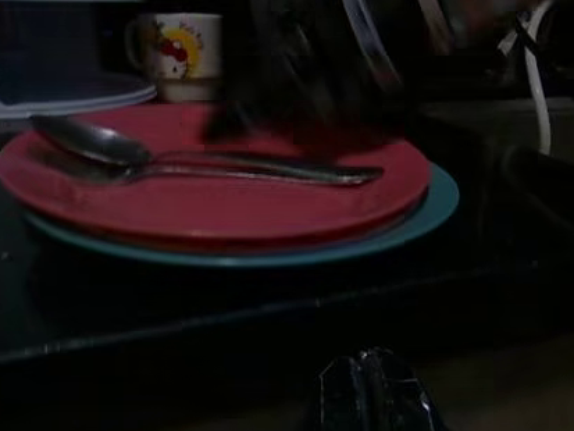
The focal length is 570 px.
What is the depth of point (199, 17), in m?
0.55
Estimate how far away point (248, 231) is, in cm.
21.4
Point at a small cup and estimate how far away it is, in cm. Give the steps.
Location: (175, 53)
Opposite edges: (145, 57), (221, 57)
Span in pixels = 221 - 145 = 76 px
True span ≈ 7.6 cm
Distance = focal length * true span / span in pixels = 570 * 7.6 / 76 = 57.0 cm
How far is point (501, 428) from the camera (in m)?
0.35
